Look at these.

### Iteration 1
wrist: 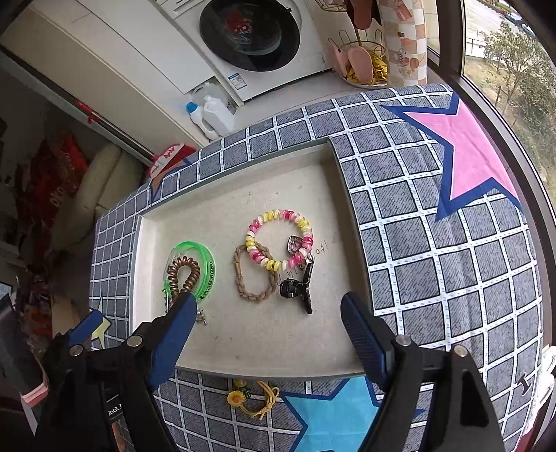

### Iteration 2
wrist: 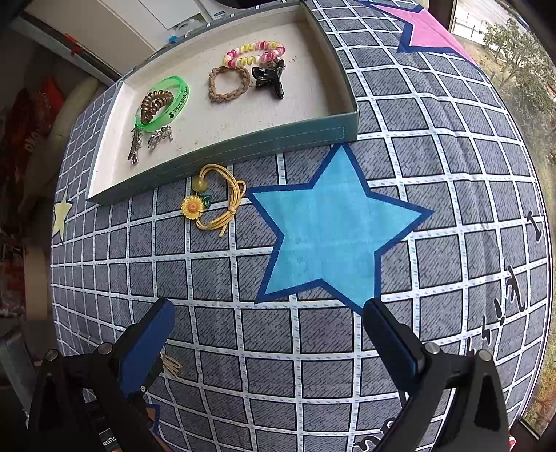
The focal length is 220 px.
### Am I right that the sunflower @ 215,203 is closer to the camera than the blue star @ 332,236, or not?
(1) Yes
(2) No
2

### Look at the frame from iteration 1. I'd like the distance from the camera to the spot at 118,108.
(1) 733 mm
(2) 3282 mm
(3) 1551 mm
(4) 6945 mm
1

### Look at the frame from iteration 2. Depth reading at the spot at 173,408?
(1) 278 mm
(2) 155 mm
2

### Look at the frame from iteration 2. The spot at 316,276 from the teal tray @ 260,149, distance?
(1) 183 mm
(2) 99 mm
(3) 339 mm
2

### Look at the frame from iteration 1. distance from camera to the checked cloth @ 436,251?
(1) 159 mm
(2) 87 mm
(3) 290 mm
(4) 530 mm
1

